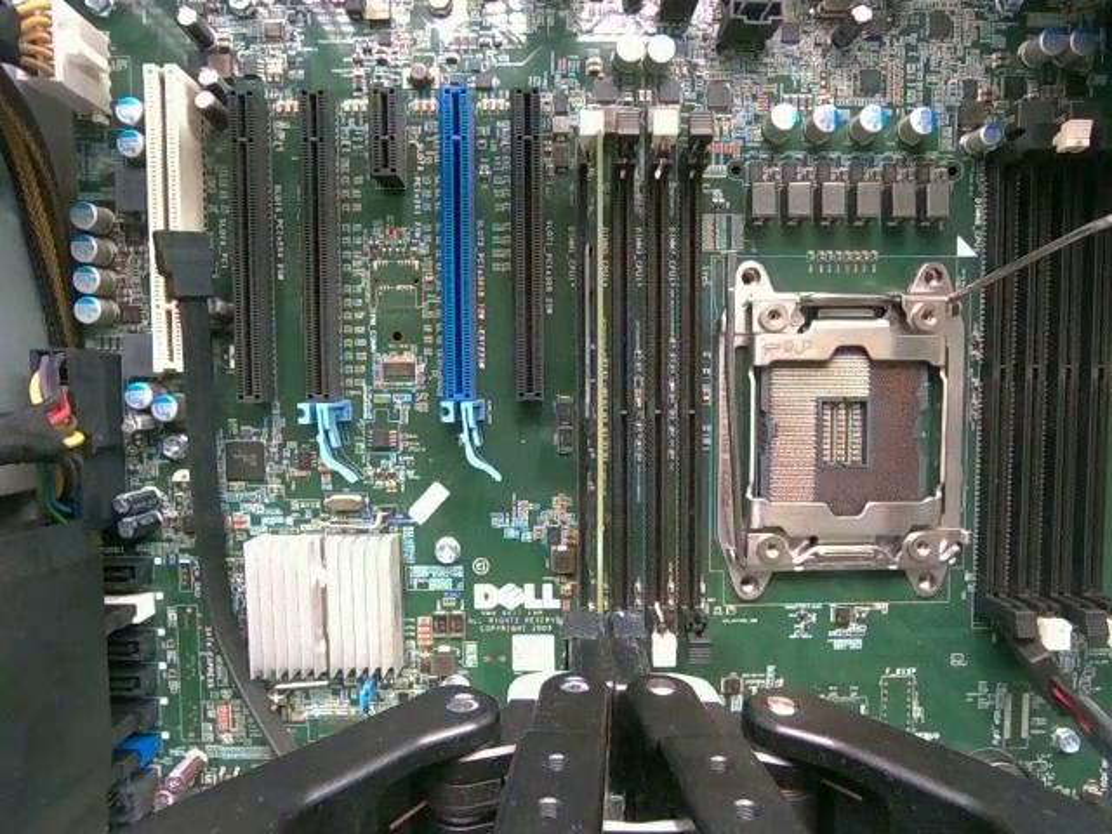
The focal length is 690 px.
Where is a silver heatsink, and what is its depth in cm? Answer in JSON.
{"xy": [325, 605], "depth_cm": 20.4}
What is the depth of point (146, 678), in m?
0.21
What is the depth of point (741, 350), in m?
0.21
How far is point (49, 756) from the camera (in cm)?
16.7
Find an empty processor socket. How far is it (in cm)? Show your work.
Location: (847, 426)
Endpoints: (839, 295), (842, 571)
Span in pixels = √((842 - 839)² + (571 - 295)²) = 276 px
Real span ≈ 8.4 cm
Depth = focal length · real span / span in pixels = 690 · 8.4 / 276 = 21.0 cm
